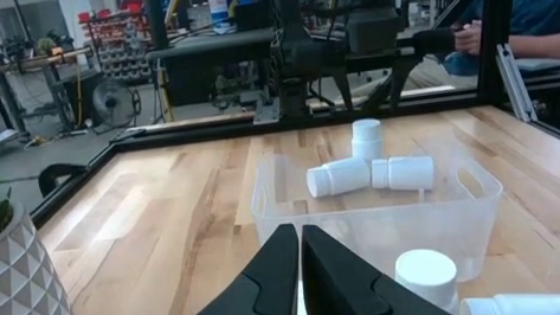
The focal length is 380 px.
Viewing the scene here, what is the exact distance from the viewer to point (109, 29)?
3.37 m

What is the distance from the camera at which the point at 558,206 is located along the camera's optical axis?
1.393 feet

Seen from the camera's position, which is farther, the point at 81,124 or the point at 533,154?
the point at 81,124

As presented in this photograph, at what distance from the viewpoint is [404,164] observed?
439mm

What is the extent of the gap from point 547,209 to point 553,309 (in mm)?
220

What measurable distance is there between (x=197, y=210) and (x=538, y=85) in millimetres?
701

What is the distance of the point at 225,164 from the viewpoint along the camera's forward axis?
0.60 metres

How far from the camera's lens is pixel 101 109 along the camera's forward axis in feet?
11.04

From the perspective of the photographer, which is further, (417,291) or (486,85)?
(486,85)

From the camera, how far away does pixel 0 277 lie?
224 mm

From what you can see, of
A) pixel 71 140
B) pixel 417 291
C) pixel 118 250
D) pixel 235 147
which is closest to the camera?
pixel 417 291

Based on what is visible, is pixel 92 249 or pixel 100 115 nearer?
pixel 92 249

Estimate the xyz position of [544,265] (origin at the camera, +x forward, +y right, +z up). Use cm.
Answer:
(34.3, 23.4, -9.6)

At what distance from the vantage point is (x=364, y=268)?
0.08m

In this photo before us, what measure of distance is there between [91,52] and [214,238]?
3.63 meters

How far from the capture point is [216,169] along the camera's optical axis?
0.58m

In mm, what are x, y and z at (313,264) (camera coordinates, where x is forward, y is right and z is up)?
(85, 7, -24)

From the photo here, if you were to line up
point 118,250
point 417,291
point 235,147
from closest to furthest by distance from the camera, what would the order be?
point 417,291
point 118,250
point 235,147

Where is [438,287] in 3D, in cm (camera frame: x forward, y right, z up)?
(23.3, 9.6, -7.9)

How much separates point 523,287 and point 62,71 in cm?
396.1

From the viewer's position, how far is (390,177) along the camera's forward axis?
437 millimetres

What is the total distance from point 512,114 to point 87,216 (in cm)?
71.7
